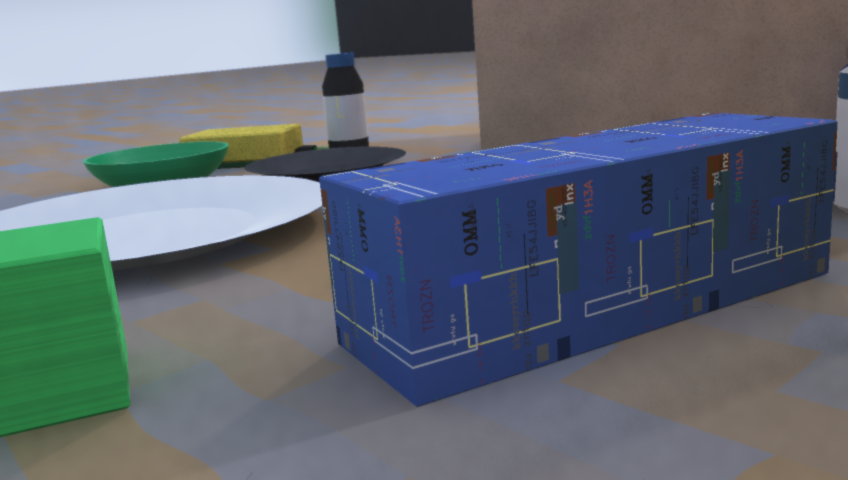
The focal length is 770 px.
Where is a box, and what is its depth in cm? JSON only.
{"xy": [570, 243], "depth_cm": 26.3}
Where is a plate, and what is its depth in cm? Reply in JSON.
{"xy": [324, 162], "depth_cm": 72.6}
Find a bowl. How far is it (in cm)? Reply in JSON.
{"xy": [158, 167], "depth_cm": 63.8}
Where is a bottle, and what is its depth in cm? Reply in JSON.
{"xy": [344, 103], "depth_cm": 79.9}
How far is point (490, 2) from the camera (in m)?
0.486
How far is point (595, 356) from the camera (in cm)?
27.3
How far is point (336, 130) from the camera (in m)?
0.809
